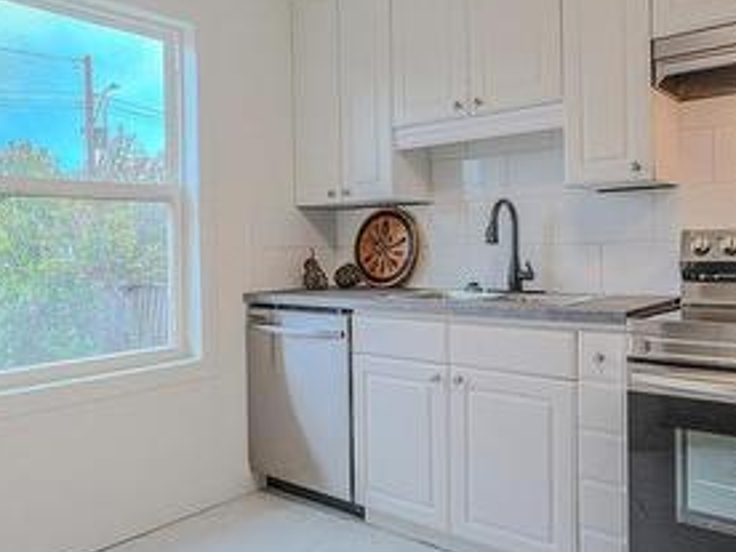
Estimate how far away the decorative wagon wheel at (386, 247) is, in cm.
315.4
